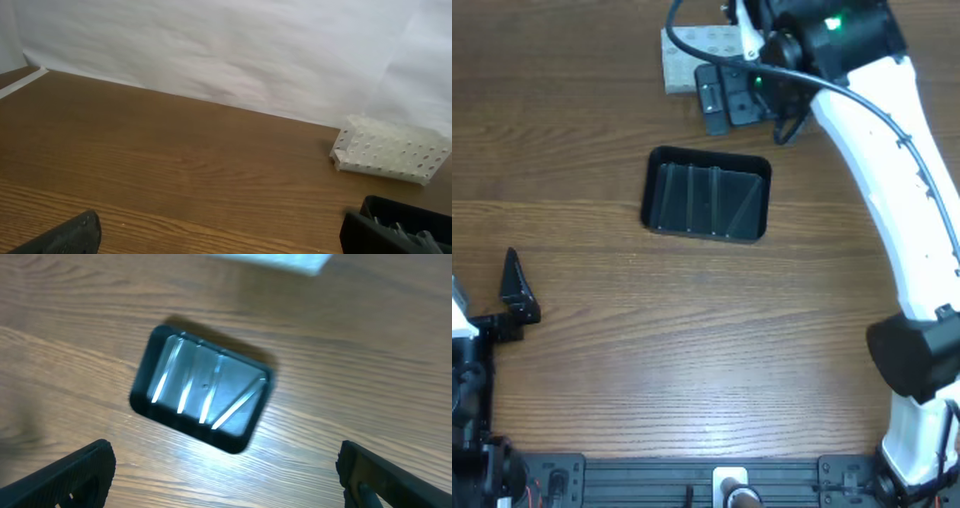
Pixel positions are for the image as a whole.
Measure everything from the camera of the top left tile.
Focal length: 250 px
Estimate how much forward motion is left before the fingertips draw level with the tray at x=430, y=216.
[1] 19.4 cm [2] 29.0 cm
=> [1] 19.4 cm
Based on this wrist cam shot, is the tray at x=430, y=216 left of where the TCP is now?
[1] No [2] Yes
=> [1] No
